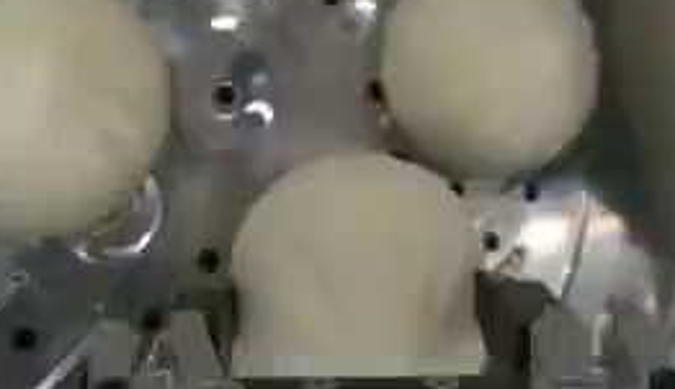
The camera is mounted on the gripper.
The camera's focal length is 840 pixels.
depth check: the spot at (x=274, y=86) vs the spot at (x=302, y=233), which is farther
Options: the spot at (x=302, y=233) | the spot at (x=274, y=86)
the spot at (x=274, y=86)

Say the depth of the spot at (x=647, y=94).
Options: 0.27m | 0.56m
0.27m

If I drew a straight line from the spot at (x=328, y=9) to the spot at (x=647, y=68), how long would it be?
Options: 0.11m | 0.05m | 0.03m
0.11m

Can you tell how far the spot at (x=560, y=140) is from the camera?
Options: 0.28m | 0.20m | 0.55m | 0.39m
0.28m

